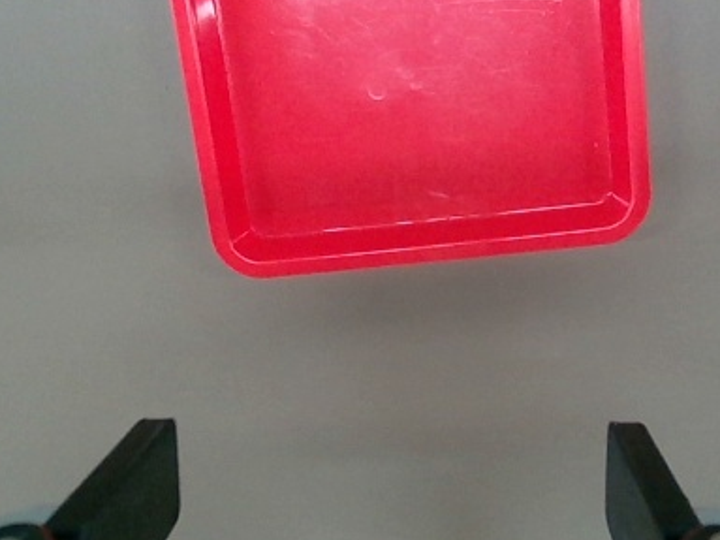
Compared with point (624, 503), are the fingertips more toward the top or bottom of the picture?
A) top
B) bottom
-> A) top
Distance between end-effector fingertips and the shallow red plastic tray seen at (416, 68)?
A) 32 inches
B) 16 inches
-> B) 16 inches
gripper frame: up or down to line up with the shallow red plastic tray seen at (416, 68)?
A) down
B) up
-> B) up
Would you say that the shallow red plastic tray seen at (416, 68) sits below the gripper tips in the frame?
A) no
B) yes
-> A) no
